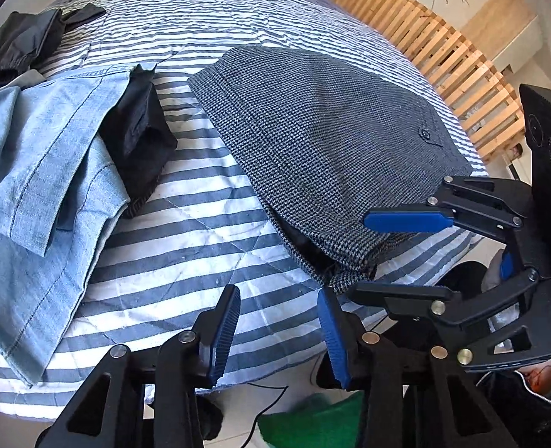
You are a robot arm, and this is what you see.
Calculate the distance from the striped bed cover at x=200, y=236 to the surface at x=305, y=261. 7.5 centimetres
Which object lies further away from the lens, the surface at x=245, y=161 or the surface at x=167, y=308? the surface at x=245, y=161
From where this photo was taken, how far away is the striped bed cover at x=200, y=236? 15.7 centimetres
